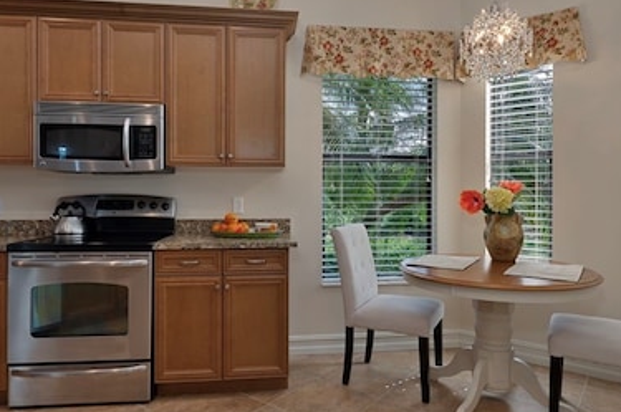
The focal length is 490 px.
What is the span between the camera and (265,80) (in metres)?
3.15

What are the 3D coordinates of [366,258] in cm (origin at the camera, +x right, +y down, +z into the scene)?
(37, 35, 323)

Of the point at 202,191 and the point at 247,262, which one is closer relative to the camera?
the point at 247,262

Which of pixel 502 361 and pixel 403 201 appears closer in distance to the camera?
pixel 502 361

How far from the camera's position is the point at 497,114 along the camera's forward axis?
3612mm

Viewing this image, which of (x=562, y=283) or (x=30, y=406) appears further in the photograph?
(x=30, y=406)

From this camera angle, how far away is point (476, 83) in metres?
3.63

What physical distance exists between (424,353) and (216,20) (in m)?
2.38

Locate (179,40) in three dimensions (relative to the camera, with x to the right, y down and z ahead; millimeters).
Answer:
(-821, -1040, 3057)

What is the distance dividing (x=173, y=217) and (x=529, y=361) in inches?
106

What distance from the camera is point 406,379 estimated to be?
3106 millimetres

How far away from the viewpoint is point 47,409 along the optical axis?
2.71m

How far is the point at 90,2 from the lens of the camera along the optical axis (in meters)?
2.91

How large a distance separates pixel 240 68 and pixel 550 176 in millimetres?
2252

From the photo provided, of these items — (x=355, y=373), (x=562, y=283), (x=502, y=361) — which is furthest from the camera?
(x=355, y=373)

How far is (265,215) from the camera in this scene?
139 inches

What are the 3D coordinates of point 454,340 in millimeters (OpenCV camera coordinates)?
(1105, 1027, 3742)

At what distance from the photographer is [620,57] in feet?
10.1

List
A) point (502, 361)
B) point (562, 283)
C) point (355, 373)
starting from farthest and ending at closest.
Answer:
point (355, 373), point (502, 361), point (562, 283)

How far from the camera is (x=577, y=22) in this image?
317 cm

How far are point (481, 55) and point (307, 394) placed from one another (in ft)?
7.17

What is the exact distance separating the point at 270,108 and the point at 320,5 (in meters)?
0.99

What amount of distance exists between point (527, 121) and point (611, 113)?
534 mm
